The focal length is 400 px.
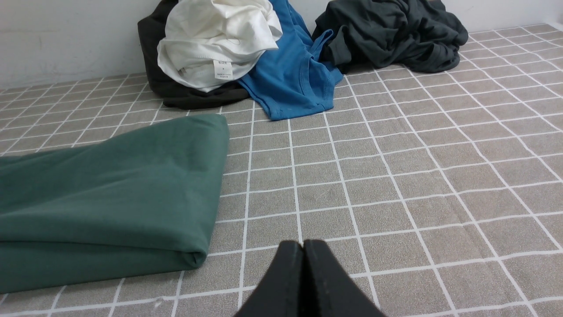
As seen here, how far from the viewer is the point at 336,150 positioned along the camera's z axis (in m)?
0.465

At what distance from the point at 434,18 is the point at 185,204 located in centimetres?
49.3

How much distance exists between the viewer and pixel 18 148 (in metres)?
0.557

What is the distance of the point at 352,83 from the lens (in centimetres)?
61.3

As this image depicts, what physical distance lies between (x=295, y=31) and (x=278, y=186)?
0.322 metres

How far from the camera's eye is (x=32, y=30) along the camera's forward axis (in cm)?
73.0

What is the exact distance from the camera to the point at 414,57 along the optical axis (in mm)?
623

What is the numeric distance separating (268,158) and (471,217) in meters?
0.224

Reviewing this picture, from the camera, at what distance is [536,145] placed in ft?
1.412

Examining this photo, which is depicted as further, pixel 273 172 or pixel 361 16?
pixel 361 16

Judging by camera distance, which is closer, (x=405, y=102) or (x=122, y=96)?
(x=405, y=102)

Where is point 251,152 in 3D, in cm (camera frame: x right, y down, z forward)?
(-4.7, -1.6, 48.2)

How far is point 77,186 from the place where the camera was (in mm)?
411

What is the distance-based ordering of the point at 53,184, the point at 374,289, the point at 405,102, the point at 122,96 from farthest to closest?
the point at 122,96
the point at 405,102
the point at 53,184
the point at 374,289

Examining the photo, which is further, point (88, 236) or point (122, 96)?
point (122, 96)

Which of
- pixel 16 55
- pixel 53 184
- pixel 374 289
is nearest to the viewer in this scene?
pixel 374 289

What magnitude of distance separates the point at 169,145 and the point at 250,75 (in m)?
0.216

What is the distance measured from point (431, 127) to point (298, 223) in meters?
0.222

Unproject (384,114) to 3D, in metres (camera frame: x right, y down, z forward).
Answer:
(0.123, -0.068, 0.523)

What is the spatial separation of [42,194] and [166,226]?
177mm

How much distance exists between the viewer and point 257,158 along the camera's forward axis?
471 mm

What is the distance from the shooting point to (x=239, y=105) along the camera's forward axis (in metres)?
0.594

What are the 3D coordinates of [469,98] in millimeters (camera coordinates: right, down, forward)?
(239, -90, 534)
